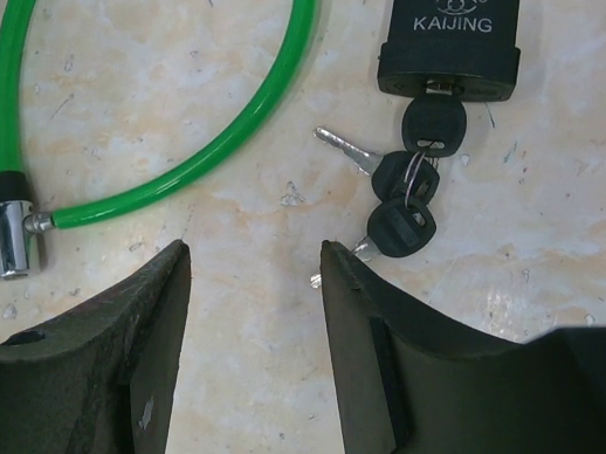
> Robot, how far forward along the gripper's pointing direction is the small key at (435, 119) from your fingertips in cm? Leave out the unit.
6.8
> how far sideways is the small key at (435, 119) from the tool tip
Give it in cm. Leave out the unit. Positive means right.
+7.5
